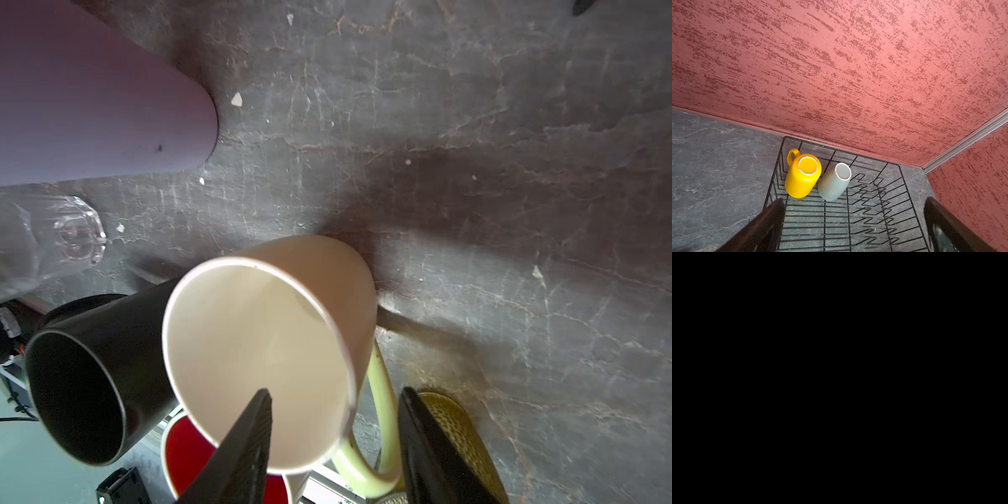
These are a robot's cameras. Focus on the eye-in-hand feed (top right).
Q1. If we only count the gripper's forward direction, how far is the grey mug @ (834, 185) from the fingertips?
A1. 22.1 centimetres.

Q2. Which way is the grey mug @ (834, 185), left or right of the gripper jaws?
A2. Left.

